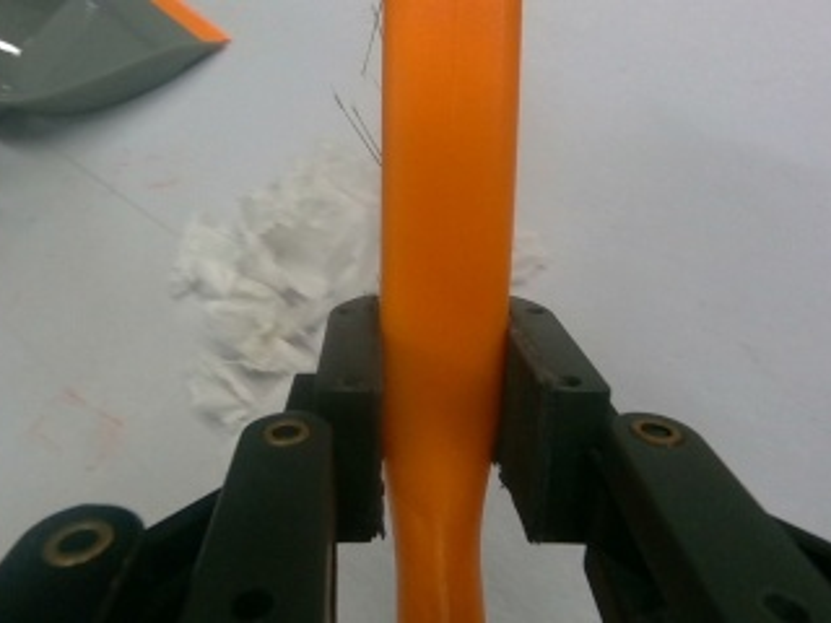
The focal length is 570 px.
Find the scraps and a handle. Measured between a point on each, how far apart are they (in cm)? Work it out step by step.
Scraps: pixel (271, 279), depth ~ 26.9 cm
Handle: pixel (447, 195), depth ~ 8.5 cm
Gap across the image ~ 6.4 cm
Depth gap = 26.9 - 8.5 = 18.4 cm
Total distance = sqrt(gap across the image**2 + depth gap**2) = sqrt(6.4**2 + 18.4**2) = 19.5 cm
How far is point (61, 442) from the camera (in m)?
0.26
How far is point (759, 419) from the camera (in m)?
0.20
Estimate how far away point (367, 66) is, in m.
0.33
